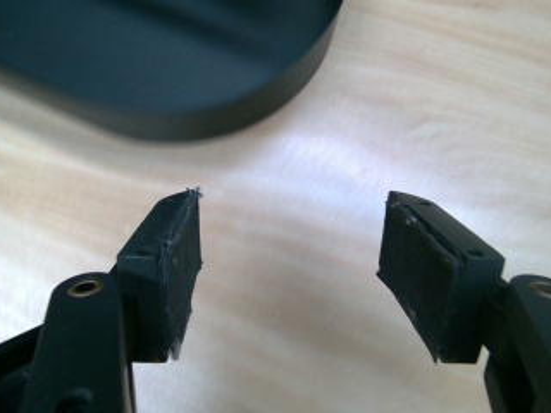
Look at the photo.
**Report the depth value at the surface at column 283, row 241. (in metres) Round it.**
0.15 metres

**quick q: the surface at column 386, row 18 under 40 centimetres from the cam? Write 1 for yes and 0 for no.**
1

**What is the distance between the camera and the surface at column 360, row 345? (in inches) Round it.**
6 inches

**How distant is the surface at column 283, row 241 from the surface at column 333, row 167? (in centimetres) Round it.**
4 centimetres

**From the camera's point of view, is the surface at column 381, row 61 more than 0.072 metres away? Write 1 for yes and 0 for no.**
1

